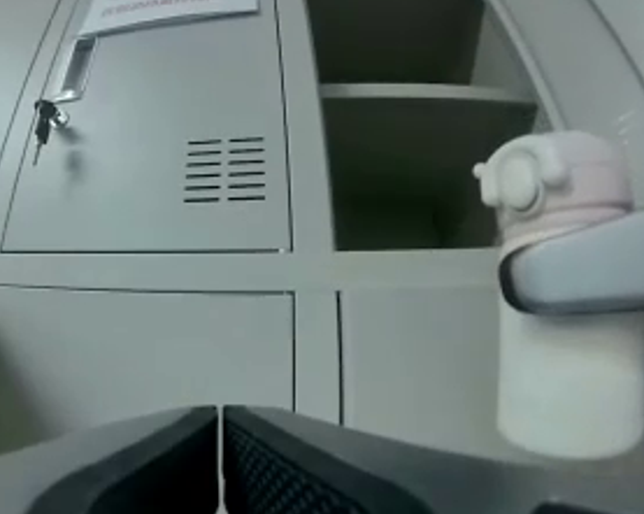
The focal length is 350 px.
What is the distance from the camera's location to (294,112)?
0.294 metres

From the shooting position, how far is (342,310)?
253mm

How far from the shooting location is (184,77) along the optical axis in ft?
0.956

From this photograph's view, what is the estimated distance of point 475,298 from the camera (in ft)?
0.880

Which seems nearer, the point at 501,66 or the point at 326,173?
the point at 326,173

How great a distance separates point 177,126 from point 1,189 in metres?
0.189

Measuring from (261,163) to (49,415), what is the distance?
261 mm

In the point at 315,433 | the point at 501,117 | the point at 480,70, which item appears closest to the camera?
the point at 315,433

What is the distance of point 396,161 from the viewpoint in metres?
0.491

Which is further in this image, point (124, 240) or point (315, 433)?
point (124, 240)

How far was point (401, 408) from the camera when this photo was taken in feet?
0.787

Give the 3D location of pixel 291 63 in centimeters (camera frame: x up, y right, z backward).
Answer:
(18.4, -2.1, -30.9)

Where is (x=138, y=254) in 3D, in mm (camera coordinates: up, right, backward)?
(0, -138, -242)

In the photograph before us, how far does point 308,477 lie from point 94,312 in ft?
0.745

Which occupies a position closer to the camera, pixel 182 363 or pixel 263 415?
pixel 263 415

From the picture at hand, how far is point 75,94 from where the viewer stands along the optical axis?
0.895 ft

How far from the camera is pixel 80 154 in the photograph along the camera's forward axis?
0.844ft

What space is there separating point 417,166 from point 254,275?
0.347 meters

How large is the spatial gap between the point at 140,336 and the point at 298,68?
0.275 m

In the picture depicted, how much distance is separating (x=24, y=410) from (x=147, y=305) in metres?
0.134

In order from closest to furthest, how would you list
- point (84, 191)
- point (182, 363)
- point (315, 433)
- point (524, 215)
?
point (315, 433)
point (524, 215)
point (182, 363)
point (84, 191)

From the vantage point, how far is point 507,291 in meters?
0.132

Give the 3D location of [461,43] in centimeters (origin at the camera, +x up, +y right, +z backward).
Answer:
(34.0, 24.7, -53.2)
